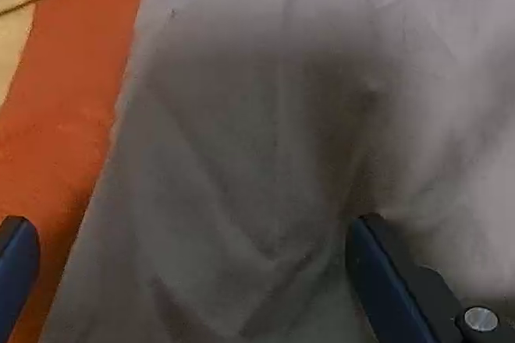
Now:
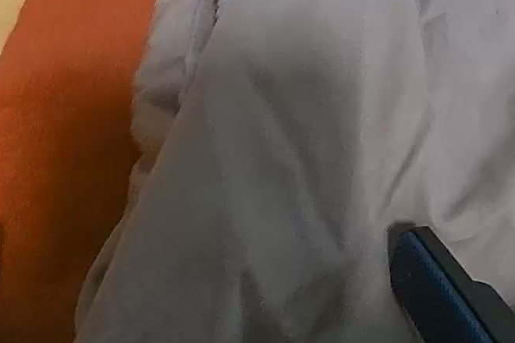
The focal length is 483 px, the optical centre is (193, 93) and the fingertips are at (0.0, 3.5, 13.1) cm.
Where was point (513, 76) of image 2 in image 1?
[499, 44]
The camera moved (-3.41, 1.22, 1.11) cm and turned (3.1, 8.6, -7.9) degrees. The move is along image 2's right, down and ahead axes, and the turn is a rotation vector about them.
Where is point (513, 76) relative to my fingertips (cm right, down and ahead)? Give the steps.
Same point in image 1: (499, 44)
Lens distortion: too large to triangulate
Depth by eye ≈ 15.2 cm
Right of the camera ≈ 12.0 cm
Down from the camera ≈ -0.7 cm
Offset = (right, down, depth) − fingertips = (12.0, -0.7, 15.2) − (0.0, 3.5, 13.1) = (12.0, -4.2, 2.1) cm
Between the fingers? no
